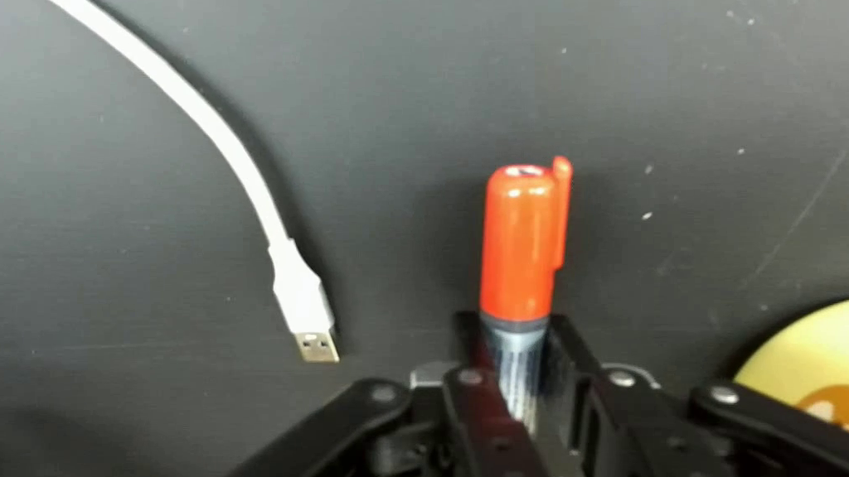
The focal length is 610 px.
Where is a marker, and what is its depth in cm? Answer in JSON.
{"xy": [529, 190], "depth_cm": 14.1}
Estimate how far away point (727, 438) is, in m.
0.115
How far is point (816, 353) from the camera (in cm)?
17.4
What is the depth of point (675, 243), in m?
0.175
